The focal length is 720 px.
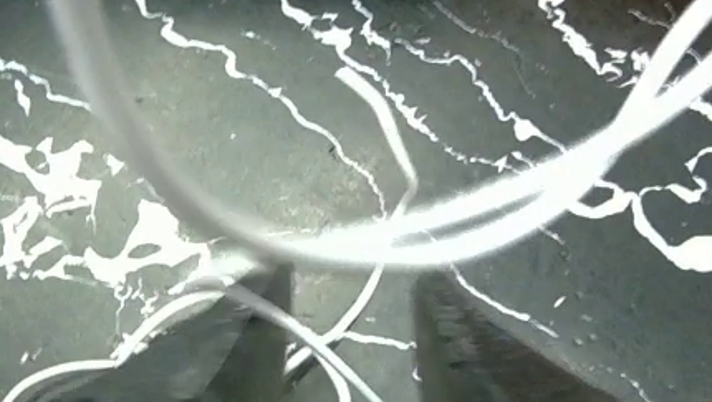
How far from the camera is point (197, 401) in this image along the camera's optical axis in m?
0.08

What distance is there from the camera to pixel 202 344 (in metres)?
0.10

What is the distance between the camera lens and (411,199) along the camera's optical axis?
0.22 metres

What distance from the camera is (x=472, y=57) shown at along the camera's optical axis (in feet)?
0.80

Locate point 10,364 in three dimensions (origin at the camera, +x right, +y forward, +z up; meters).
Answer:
(-0.095, 0.196, -0.045)

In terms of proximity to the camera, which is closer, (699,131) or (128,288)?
(128,288)

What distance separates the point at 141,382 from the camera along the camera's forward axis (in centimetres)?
8.5

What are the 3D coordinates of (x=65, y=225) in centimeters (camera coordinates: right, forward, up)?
(-8.5, 21.0, -0.7)

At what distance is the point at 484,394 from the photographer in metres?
0.08

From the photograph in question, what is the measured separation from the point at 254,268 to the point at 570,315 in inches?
3.81

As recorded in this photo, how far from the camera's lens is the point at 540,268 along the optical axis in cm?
22.2

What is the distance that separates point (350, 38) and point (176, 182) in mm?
76

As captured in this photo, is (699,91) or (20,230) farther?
(699,91)

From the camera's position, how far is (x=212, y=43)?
23.4 centimetres

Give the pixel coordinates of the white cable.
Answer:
(663, 88)

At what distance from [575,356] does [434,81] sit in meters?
0.10

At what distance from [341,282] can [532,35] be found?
0.11m

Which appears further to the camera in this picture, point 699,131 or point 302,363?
point 699,131
